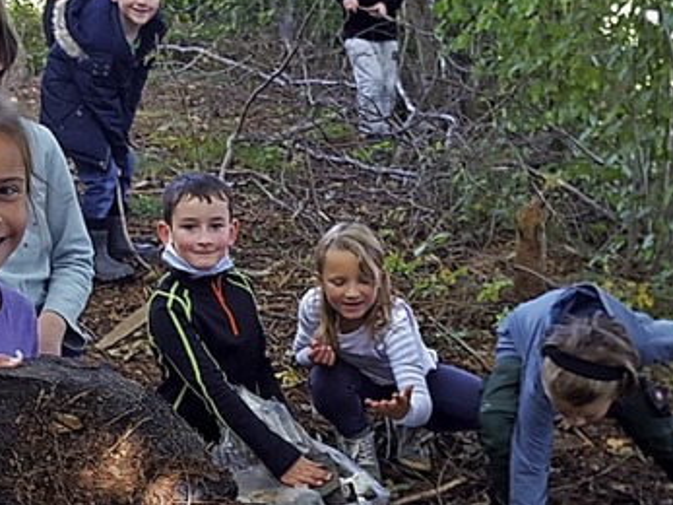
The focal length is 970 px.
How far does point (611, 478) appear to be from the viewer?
4218mm

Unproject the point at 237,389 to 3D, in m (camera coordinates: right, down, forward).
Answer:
(-0.36, 0.49, 3.48)

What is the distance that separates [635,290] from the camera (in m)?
5.04

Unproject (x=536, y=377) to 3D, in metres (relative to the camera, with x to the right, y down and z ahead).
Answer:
(0.69, 0.43, 3.42)

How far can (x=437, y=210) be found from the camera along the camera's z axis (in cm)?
650

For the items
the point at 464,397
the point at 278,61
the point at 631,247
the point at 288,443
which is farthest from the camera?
the point at 278,61

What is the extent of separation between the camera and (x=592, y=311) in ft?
11.4

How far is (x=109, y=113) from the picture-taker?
5388 millimetres

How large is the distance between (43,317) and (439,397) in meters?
2.03

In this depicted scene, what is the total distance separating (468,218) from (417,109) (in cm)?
154

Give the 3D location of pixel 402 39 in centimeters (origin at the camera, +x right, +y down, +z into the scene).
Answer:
(61, -199, 922)

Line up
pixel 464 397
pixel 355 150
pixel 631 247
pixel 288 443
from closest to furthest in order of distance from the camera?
pixel 288 443, pixel 464 397, pixel 631 247, pixel 355 150

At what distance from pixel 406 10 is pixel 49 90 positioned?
5.02 m

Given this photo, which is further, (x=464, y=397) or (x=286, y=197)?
(x=286, y=197)

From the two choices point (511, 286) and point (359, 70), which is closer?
point (511, 286)

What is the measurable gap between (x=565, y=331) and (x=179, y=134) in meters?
5.47

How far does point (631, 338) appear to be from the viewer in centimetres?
339

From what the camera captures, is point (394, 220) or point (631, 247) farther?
point (394, 220)

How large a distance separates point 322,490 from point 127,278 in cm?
251

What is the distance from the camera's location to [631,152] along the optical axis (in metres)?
5.18

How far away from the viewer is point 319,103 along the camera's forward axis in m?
7.82

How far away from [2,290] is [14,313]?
2.2 inches

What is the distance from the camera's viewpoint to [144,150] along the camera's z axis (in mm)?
7754
